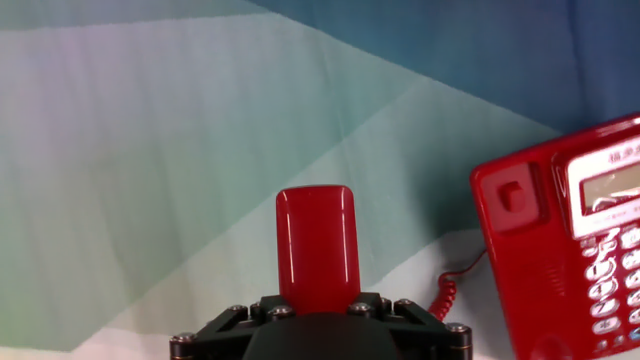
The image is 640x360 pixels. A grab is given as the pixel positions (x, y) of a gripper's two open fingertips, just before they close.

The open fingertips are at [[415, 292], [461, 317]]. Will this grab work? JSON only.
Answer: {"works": true}

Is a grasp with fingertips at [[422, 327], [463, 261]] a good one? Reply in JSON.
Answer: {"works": true}

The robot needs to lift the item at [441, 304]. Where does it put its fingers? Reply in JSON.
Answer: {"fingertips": [[425, 287], [460, 303]]}

